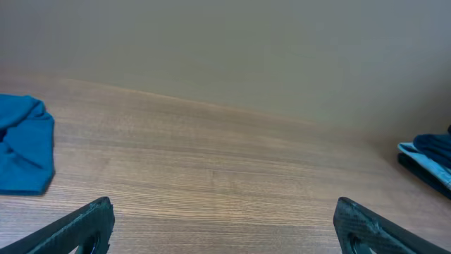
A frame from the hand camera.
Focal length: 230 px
Along where the gripper points, the separation between its tips and the blue cloth at (27, 122) is 25 centimeters.
Laterally, the blue cloth at (27, 122) lies away from the gripper tips by 31 centimeters to the left.
